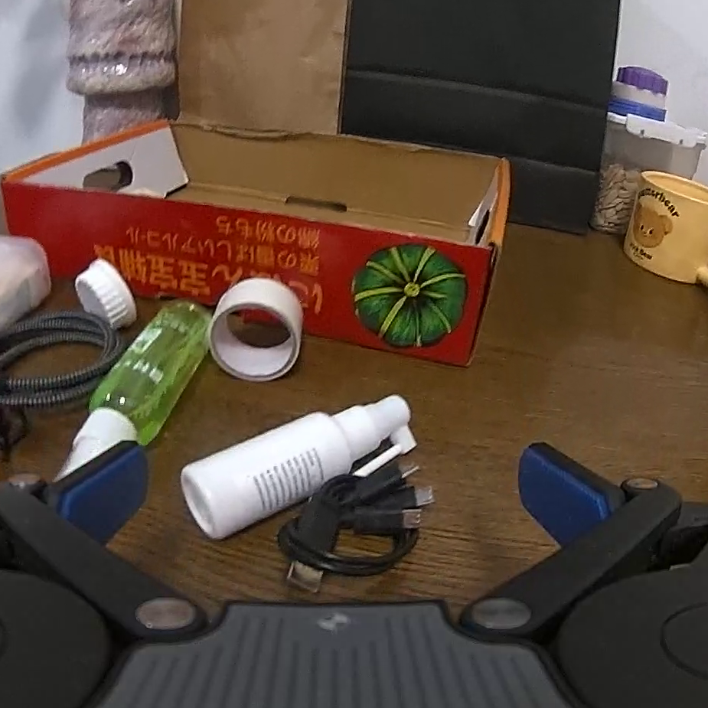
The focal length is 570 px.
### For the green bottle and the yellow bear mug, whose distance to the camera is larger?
the yellow bear mug

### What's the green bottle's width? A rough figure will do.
about 31 mm

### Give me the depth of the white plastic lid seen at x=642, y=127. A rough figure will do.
about 459 mm

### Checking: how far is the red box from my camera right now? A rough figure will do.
about 275 mm

